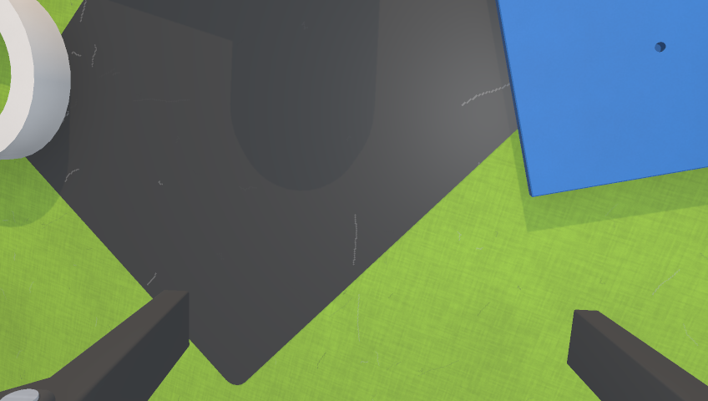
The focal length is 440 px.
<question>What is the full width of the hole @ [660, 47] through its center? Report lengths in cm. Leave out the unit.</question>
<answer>0.4</answer>
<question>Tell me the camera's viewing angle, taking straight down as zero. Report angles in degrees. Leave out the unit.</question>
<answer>16</answer>
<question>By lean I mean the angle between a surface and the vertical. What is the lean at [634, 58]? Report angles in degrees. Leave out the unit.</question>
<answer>90</answer>
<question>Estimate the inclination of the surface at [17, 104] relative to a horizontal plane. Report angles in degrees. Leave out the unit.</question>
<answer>0</answer>
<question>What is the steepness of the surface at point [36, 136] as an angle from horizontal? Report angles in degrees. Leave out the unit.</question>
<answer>90</answer>
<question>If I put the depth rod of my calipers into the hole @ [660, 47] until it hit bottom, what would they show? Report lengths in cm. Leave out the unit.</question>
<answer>0.5</answer>
